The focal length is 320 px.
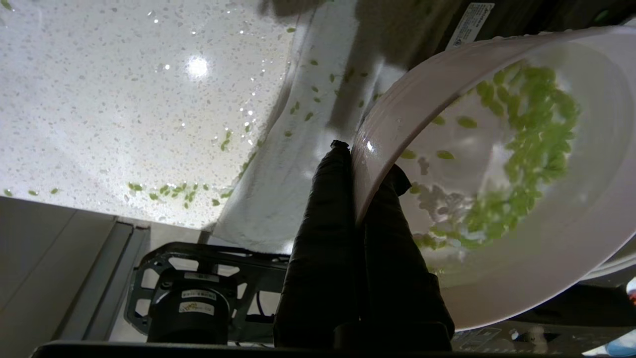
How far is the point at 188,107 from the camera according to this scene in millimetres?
325

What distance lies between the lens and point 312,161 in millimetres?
377

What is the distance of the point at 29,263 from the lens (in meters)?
0.670

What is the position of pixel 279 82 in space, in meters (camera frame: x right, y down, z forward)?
(-0.040, -0.103, 0.331)

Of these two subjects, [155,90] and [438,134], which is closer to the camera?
[438,134]

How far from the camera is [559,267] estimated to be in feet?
0.494

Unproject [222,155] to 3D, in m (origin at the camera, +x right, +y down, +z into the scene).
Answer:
(-0.107, -0.029, 0.358)

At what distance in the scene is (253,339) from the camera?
47.2 centimetres

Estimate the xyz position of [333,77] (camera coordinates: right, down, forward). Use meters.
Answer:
(0.014, -0.108, 0.335)

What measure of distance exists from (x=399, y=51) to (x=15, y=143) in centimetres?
38.9

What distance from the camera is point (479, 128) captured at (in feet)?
0.486

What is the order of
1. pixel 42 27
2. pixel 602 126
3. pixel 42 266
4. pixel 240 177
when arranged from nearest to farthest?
pixel 602 126, pixel 42 27, pixel 240 177, pixel 42 266

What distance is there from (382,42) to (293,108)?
0.365 feet

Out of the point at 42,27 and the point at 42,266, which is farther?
the point at 42,266

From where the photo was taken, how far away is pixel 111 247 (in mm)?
1241

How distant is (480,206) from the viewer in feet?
0.535

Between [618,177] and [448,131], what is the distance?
0.236 ft

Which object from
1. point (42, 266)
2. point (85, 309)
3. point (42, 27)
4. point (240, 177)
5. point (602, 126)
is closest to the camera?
point (602, 126)

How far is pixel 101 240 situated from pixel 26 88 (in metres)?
1.062

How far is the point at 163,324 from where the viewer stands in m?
0.350

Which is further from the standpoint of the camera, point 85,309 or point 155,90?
point 85,309

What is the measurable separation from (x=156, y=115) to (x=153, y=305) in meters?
0.221

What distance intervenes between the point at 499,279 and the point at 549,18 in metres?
0.278
